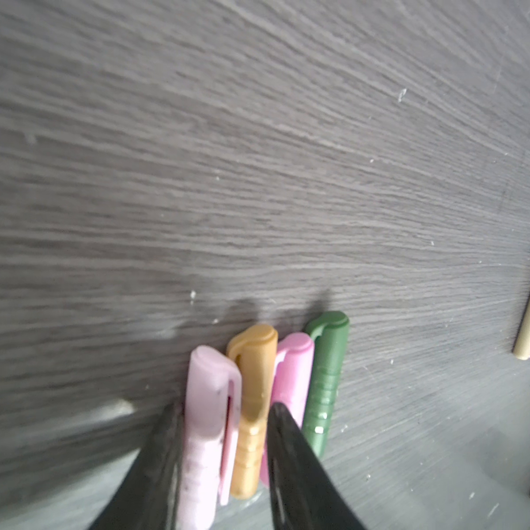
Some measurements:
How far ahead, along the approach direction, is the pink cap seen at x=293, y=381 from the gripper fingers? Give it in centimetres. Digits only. 1.5
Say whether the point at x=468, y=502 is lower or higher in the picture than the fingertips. Lower
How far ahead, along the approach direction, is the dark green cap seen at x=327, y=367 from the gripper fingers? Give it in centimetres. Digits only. 2.3
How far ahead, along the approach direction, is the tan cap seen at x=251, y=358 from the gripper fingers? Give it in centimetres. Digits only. 0.9
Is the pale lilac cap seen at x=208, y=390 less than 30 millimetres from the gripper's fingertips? Yep
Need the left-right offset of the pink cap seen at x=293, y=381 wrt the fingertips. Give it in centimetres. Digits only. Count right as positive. 2.6
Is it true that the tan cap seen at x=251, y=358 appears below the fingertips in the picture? Nope
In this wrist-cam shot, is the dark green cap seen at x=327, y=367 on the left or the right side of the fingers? right
